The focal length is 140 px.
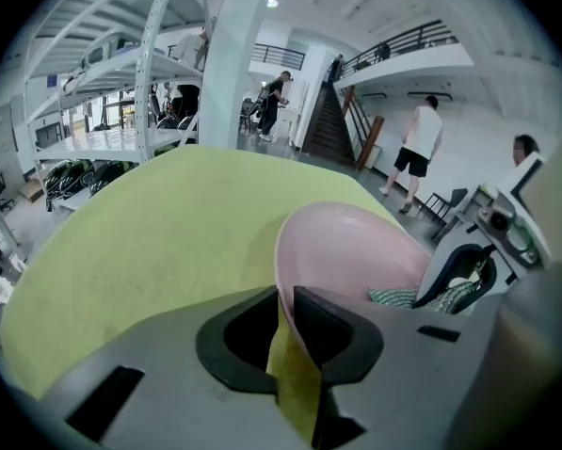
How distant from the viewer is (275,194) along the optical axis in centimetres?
26.8

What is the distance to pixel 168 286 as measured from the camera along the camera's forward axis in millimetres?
106

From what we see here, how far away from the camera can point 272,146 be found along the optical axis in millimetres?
2457

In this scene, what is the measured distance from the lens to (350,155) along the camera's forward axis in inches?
111.51

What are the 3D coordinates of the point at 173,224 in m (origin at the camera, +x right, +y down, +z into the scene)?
(-0.136, 0.001, 0.157)

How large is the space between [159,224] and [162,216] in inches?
0.57

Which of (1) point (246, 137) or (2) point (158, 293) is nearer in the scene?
(2) point (158, 293)

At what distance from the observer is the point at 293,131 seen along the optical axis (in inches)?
107.39

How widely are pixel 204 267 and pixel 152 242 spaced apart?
0.07m

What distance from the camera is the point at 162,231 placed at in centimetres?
14.5

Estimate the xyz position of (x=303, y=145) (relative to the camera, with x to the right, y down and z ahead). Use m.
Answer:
(0.426, -1.506, 2.447)

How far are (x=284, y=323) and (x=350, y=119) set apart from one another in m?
4.51

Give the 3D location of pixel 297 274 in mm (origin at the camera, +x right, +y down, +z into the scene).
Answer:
(16, 51, 143)

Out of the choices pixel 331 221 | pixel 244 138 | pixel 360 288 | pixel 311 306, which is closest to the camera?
pixel 311 306

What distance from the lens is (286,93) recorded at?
130.90 inches

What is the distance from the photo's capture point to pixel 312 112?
2071mm

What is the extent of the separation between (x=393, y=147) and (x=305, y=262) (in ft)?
13.94

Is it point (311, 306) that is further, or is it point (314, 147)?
point (314, 147)

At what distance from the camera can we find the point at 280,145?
2.61 m

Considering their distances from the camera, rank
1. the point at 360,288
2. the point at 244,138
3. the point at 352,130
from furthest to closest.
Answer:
the point at 352,130
the point at 244,138
the point at 360,288

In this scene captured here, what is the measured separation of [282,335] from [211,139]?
3.404 ft

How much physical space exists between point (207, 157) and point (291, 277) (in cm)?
36.1

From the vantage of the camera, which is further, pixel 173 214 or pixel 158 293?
pixel 173 214
